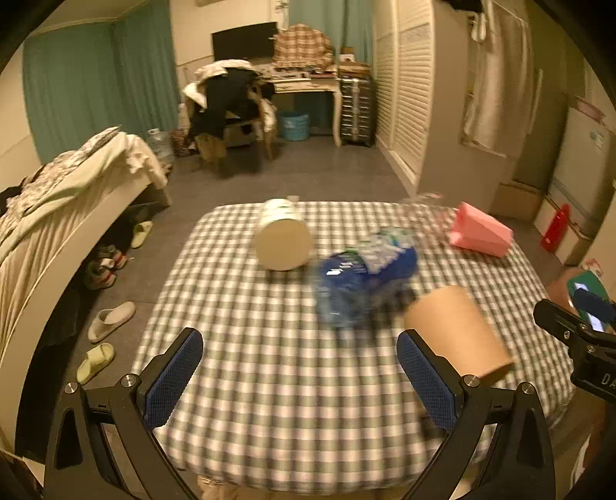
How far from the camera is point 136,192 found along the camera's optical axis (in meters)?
1.12

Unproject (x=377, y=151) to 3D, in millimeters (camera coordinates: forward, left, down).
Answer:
(2037, -760, -1093)

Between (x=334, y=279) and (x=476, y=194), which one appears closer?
(x=334, y=279)

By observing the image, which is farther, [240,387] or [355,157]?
[355,157]

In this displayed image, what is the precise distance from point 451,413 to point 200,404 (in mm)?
205

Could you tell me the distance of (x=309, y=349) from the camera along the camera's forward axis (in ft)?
0.72

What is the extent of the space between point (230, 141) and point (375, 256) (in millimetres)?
2406

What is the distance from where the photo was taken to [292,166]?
5.864 ft

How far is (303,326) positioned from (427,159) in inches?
49.49

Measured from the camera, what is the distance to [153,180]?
1.25 metres

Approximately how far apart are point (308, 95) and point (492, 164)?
6.242ft

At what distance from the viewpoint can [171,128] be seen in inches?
98.18

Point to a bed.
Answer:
[58,215]

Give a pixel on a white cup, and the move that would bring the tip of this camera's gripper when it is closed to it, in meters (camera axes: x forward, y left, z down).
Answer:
(283,240), offset (0.136, 0.018, -0.060)

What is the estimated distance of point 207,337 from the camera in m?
0.23

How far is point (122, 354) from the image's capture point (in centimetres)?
70.9

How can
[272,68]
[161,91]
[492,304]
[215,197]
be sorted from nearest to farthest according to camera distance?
[492,304], [215,197], [272,68], [161,91]

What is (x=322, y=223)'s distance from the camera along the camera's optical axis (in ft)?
1.18

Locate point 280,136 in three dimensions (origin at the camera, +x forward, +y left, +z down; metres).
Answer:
(2.391, 0.212, -1.431)
